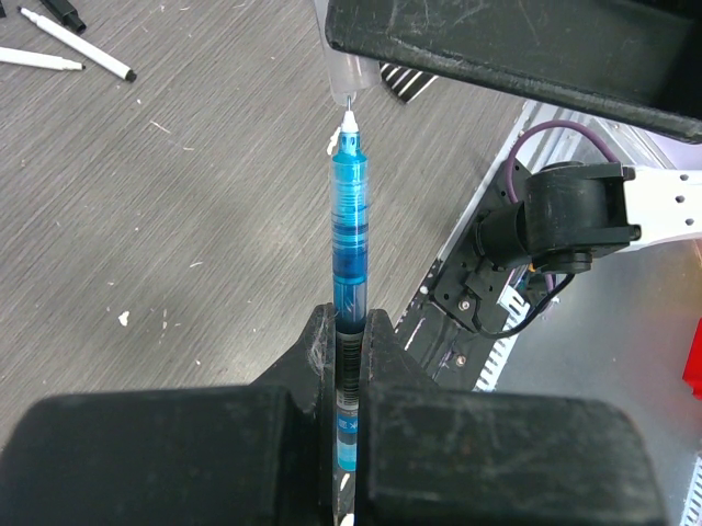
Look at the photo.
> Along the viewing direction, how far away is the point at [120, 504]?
About 3.0 cm from the camera.
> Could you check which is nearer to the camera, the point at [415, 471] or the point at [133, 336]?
The point at [415, 471] is closest.
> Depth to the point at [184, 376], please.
It's roughly 32.6 cm from the lens.
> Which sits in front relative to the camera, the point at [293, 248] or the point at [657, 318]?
I'd say the point at [293, 248].
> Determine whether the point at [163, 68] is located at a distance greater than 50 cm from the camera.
No
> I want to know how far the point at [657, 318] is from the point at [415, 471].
Straight line: 66.9 cm.
